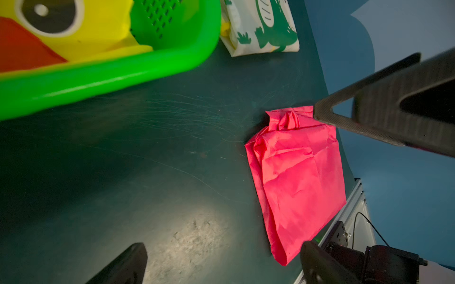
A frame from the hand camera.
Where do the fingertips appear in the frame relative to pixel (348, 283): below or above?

Above.

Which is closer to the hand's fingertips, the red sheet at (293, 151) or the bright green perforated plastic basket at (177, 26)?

The bright green perforated plastic basket.

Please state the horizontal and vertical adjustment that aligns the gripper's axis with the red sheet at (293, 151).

Right by 130 mm and down by 57 mm.

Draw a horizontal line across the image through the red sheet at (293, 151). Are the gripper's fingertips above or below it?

Below.

